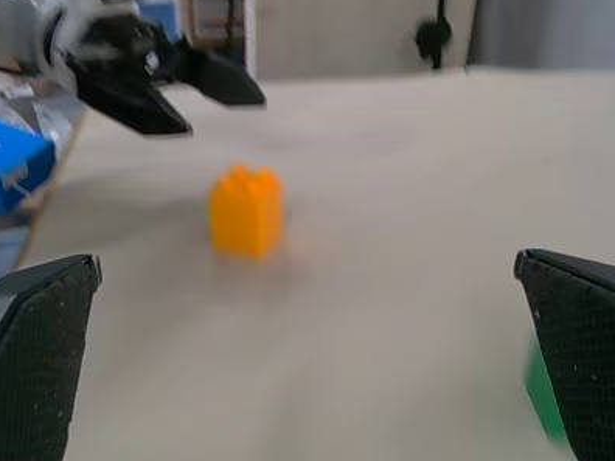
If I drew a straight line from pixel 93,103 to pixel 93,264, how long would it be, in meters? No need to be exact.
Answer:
around 0.29 m
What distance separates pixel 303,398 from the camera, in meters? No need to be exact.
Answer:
around 0.25 m
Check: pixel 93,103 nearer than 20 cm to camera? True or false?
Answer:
false
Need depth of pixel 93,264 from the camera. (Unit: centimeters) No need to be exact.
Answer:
around 10 cm
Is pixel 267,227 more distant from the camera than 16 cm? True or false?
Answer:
true
